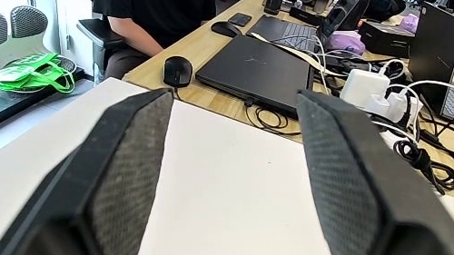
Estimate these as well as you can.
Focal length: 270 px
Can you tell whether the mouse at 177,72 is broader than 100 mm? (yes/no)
no
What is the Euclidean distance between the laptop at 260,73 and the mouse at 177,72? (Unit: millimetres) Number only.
204
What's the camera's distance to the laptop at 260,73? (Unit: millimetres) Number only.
661
